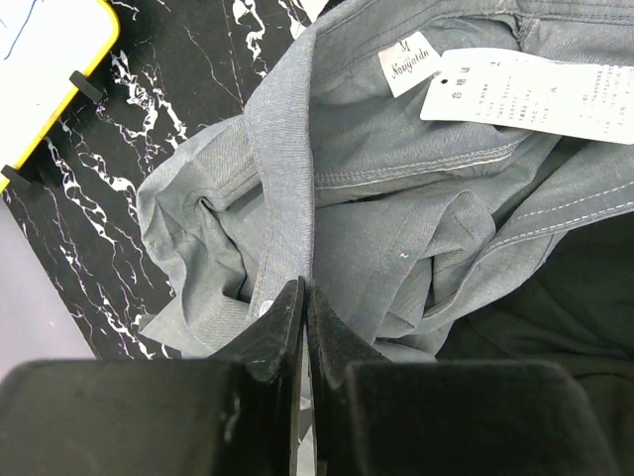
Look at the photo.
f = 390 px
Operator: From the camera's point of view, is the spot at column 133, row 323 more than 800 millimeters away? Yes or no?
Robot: no
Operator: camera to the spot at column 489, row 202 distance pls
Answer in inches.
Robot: The spot at column 489, row 202 sits about 8.3 inches away.
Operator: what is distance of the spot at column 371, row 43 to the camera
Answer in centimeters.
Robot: The camera is 20.2 centimeters from the spot at column 371, row 43.
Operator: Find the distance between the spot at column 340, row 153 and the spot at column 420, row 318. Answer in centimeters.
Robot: About 10.3 centimeters.
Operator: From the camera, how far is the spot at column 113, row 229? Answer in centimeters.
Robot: I'd estimate 42.8 centimeters.
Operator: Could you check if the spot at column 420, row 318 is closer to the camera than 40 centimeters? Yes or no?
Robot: yes
